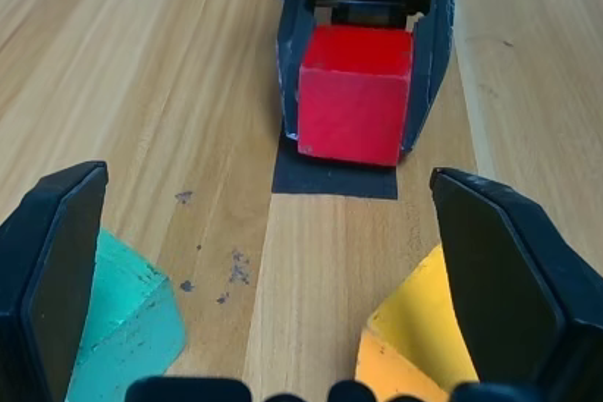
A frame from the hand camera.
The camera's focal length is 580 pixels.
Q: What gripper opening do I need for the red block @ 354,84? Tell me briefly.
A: 4.0 cm wide.
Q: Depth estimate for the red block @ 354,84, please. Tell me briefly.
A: About 20.9 cm from the camera.
